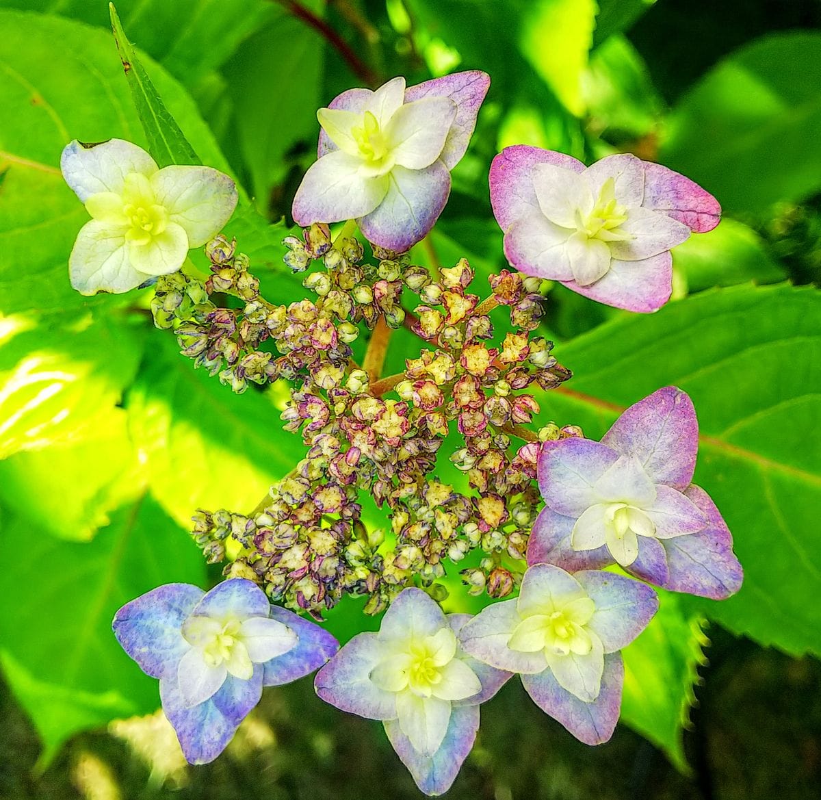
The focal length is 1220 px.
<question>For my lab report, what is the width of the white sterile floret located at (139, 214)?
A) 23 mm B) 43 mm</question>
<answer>A) 23 mm</answer>
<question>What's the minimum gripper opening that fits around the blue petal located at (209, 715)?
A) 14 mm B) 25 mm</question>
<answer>A) 14 mm</answer>
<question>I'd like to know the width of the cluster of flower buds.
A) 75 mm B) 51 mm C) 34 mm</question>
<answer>B) 51 mm</answer>
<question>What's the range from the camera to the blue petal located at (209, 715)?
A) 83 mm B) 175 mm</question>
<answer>B) 175 mm</answer>
